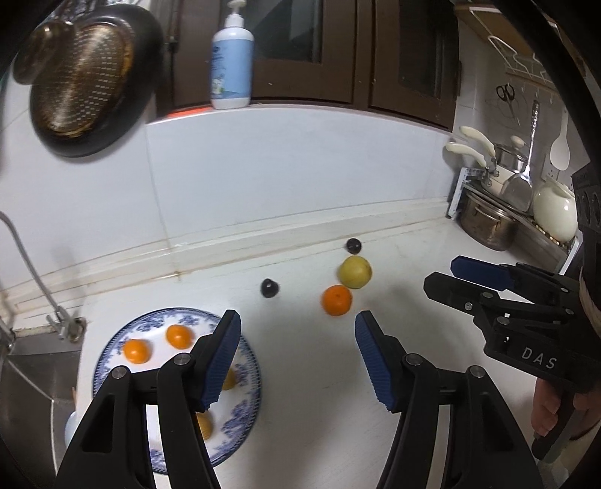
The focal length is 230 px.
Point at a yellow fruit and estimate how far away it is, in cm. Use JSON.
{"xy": [353, 272], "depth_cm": 32.7}
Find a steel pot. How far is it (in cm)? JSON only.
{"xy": [487, 223], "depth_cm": 45.2}
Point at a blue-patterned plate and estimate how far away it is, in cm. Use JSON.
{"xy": [234, 411], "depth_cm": 18.5}
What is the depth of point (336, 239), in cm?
46.0
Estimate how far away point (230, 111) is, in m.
0.265
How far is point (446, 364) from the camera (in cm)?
23.4
